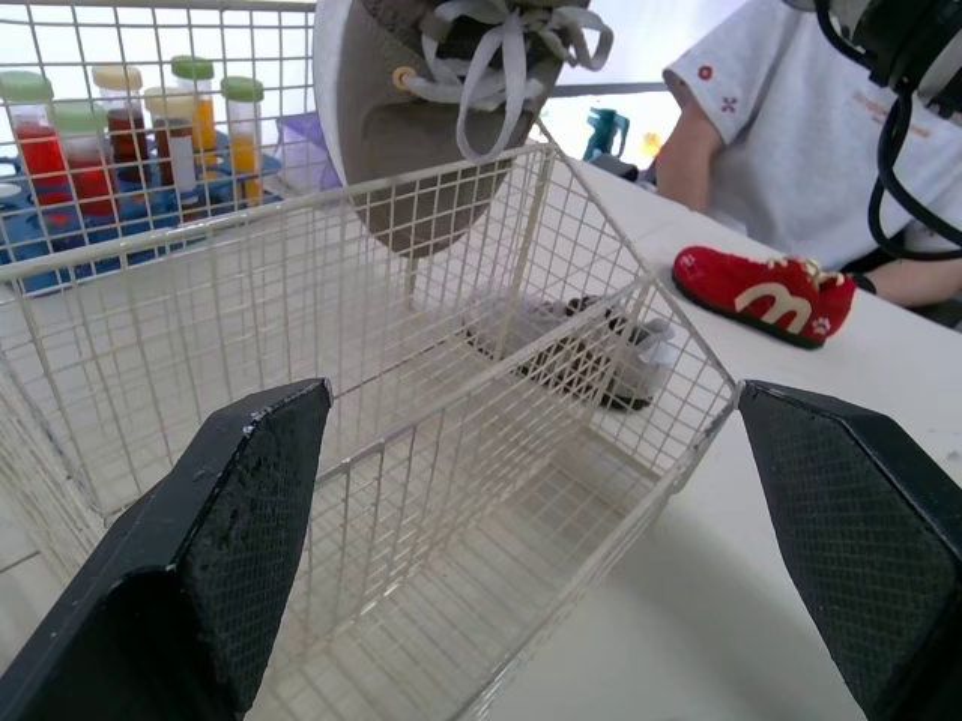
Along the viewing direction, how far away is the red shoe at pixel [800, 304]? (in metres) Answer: 0.533 m
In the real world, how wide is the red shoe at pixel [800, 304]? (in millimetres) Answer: 63 mm
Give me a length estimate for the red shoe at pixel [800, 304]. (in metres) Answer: 0.157 m
